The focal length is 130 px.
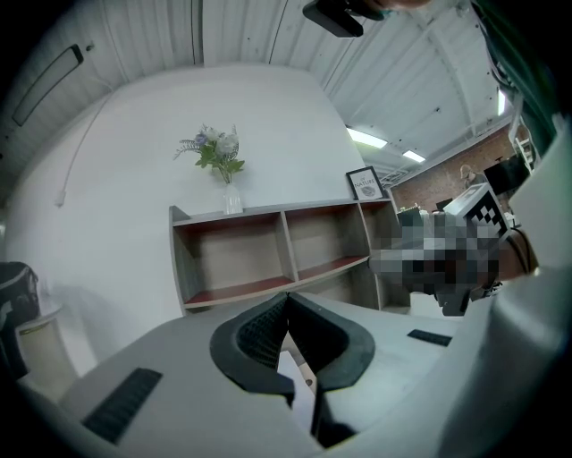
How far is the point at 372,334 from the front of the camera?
1.81 inches

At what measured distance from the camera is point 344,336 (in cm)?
5.2

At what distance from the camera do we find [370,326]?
5.1cm

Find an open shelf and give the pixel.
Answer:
(268, 259)

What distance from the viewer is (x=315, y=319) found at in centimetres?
7.4

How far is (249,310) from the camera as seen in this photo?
0.243ft

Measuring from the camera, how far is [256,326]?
0.067 metres

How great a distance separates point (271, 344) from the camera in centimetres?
8.0
